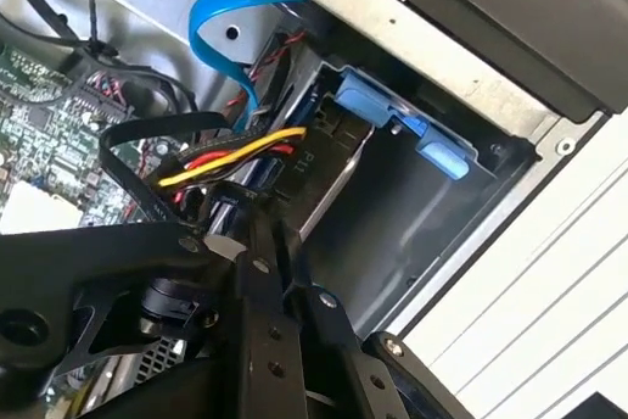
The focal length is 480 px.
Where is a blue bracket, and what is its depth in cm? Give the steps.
Position in the image: (358, 96)
Edges: (341, 84), (468, 167)
Size in the image = sqrt((468 - 341)**2 + (167 - 84)**2) = 152 px
Physical size ~ 4.7 cm
Depth = focal length * physical size / size in the image = 480 * 4.7 / 152 = 14.8 cm
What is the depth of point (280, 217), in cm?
16.3
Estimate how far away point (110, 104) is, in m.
0.28
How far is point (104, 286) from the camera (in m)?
0.09
